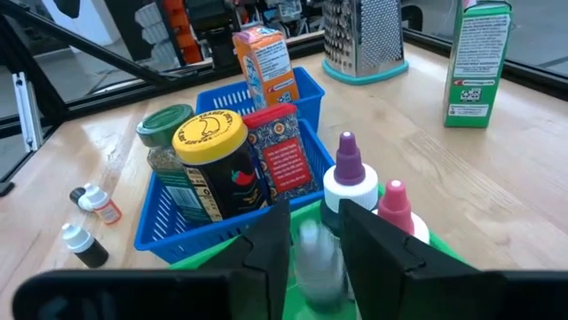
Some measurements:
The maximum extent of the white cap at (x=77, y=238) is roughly 27 mm.
